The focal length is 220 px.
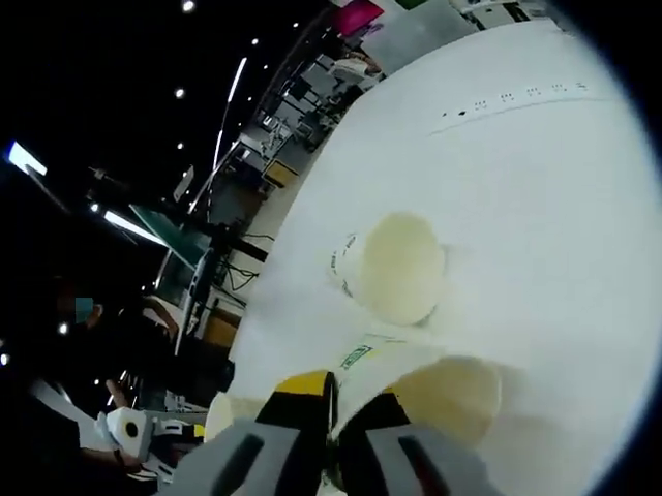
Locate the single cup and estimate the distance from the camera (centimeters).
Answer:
[393,269], 12.9 centimeters

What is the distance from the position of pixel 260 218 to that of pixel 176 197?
2.14m

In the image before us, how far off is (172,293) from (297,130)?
16.642 feet

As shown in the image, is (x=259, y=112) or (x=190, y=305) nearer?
(x=190, y=305)

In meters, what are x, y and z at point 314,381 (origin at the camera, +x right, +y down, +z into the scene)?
(-0.008, 0.054, 0.091)

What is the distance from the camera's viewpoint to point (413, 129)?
289 mm

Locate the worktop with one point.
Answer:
(538,196)

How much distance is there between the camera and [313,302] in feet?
0.95

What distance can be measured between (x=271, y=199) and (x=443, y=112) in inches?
209.37

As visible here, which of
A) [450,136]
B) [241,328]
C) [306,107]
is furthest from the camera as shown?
[306,107]

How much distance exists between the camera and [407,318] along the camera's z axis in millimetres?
141

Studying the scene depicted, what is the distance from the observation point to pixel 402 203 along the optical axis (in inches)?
9.26

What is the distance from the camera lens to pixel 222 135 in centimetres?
423.4

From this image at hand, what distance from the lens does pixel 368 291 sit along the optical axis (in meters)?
0.14

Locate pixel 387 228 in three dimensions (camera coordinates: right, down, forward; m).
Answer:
(0.034, -0.023, 0.130)

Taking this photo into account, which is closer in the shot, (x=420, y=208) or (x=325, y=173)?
(x=420, y=208)

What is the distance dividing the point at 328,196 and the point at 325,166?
0.601ft

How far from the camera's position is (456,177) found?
0.597 ft

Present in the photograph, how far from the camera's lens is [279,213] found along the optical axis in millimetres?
3825
